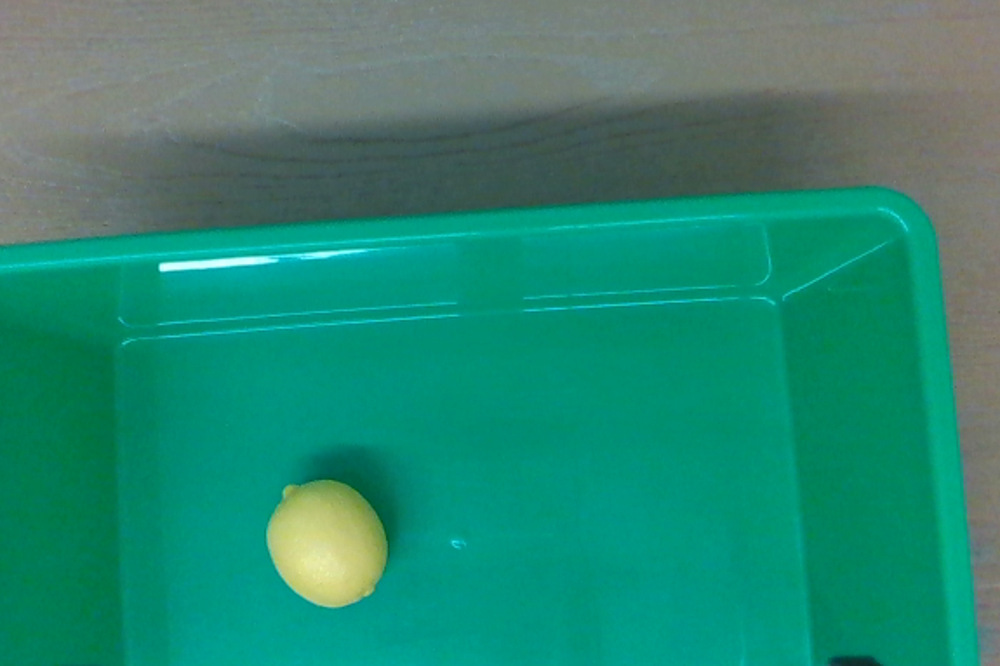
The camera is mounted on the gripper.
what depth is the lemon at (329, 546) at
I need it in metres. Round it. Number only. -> 0.49
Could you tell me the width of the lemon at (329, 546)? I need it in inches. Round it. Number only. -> 2
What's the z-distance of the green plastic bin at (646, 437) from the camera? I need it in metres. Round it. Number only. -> 0.54
